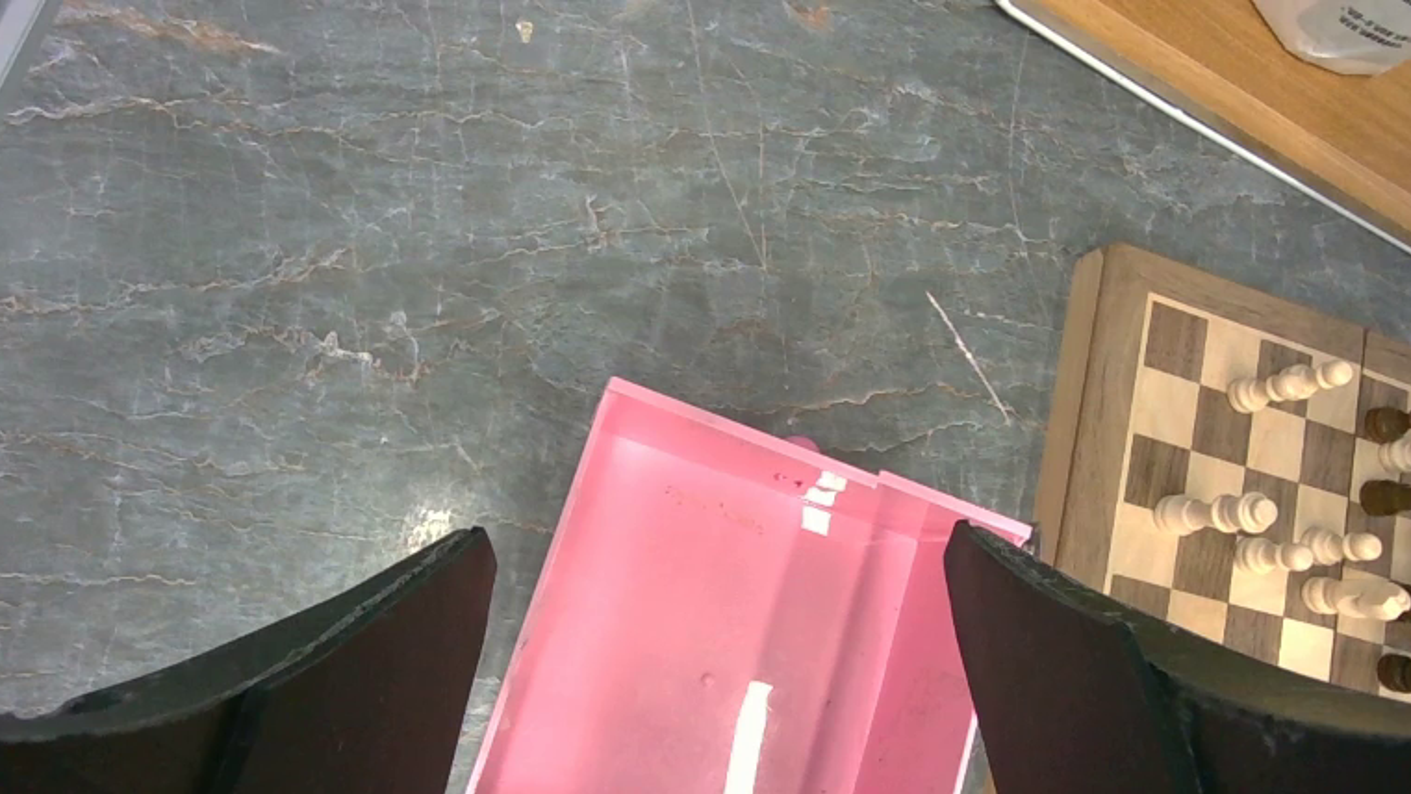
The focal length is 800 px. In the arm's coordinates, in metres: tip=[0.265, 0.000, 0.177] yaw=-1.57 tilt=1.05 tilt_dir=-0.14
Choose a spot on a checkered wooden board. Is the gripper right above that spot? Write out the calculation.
Checkered wooden board: pixel (1291, 453)
Spot straight below the gripper: (622, 558)
Error right in the picture: about 0.300 m
Error up in the picture: about 0.048 m
Picture right, in the arm's axes = (cos(yaw), sin(yaw)) = (cos(-1.57), sin(-1.57)) = (0.001, -1.000)
Picture up, in the arm's axes = (-sin(yaw), cos(yaw)) = (1.000, 0.001)
Move = error right * picture right + error up * picture up = 0.300 * (0.001, -1.000) + 0.048 * (1.000, 0.001) = (0.048, -0.300) m
Target = tip + move = (0.265, 0.000) + (0.048, -0.300) = (0.313, -0.300) m
Length of the move = sqrt(0.048^2 + (-0.300)^2) = 0.304 m
Lined up (within 0.02 m)? 0.304 >= 0.02, so no
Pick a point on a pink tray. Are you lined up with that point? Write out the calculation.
Pink tray: pixel (729, 741)
Spot straight below the gripper: (622, 558)
Error right in the picture: about 0.043 m
Error up in the picture: about -0.069 m
Picture right, in the arm's axes = (cos(yaw), sin(yaw)) = (cos(-1.57), sin(-1.57)) = (0.001, -1.000)
Picture up, in the arm's axes = (-sin(yaw), cos(yaw)) = (1.000, 0.001)
Move = error right * picture right + error up * picture up = 0.043 * (0.001, -1.000) + (-0.069) * (1.000, 0.001) = (-0.069, -0.043) m
Target = tip + move = (0.265, 0.000) + (-0.069, -0.043) = (0.196, -0.043) m
Length of the move = sqrt((-0.069)^2 + (-0.043)^2) = 0.081 m
Lined up (within 0.02 m)? 0.081 >= 0.02, so no
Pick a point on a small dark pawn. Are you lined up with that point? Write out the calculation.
Small dark pawn: pixel (1389, 422)
Spot straight below the gripper: (622, 558)
Error right in the picture: about 0.353 m
Error up in the picture: about 0.064 m
Picture right, in the arm's axes = (cos(yaw), sin(yaw)) = (cos(-1.57), sin(-1.57)) = (0.001, -1.000)
Picture up, in the arm's axes = (-sin(yaw), cos(yaw)) = (1.000, 0.001)
Move = error right * picture right + error up * picture up = 0.353 * (0.001, -1.000) + 0.064 * (1.000, 0.001) = (0.064, -0.353) m
Target = tip + move = (0.265, 0.000) + (0.064, -0.353) = (0.329, -0.353) m
Length of the move = sqrt(0.064^2 + (-0.353)^2) = 0.359 m
Lined up (within 0.02 m)? 0.359 >= 0.02, so no
